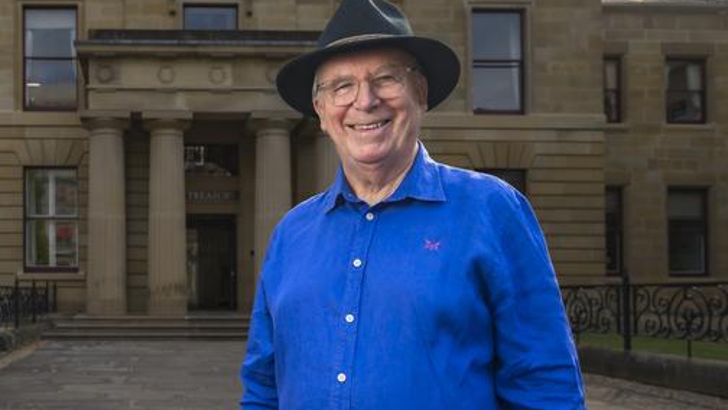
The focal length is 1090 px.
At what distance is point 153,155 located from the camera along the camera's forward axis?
2637cm

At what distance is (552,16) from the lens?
30.9 metres

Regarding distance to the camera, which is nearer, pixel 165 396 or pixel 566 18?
pixel 165 396

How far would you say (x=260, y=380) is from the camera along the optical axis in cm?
315

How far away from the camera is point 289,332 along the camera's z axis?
2904 millimetres

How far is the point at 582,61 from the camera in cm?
3100

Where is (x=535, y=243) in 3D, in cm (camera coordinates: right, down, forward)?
(44, 10, 281)

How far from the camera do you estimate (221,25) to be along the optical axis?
3020 cm

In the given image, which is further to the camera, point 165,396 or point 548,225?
point 548,225

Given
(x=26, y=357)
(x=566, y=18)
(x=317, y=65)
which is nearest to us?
(x=317, y=65)

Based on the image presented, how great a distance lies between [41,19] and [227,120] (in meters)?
6.56

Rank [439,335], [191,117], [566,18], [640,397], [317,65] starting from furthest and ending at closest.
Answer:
[566,18] → [191,117] → [640,397] → [317,65] → [439,335]

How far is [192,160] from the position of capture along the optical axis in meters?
29.9

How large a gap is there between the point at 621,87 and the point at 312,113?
31.4 meters

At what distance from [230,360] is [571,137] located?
1564cm

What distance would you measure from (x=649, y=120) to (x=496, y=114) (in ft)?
18.0

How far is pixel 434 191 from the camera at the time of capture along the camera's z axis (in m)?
2.88

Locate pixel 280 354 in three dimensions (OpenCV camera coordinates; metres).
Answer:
(-0.23, 0.41, 2.96)

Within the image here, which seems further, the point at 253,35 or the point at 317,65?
the point at 253,35

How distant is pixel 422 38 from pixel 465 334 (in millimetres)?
806

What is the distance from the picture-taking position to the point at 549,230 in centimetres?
3061

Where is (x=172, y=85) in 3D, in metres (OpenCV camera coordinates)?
(-4.65, -2.89, 26.29)

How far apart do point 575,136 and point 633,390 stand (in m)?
18.7
